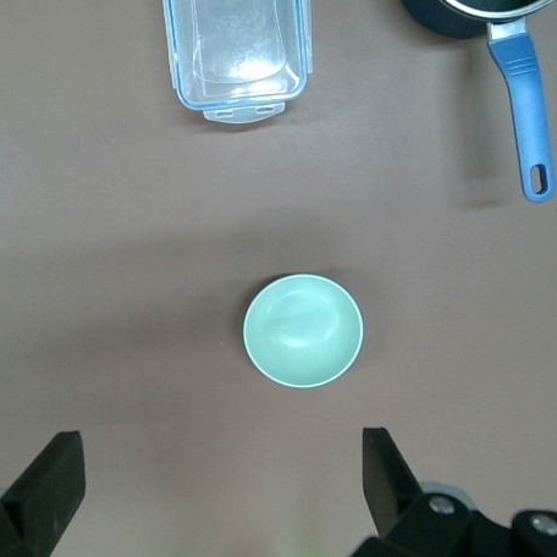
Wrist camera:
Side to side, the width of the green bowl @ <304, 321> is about 5.3 in.
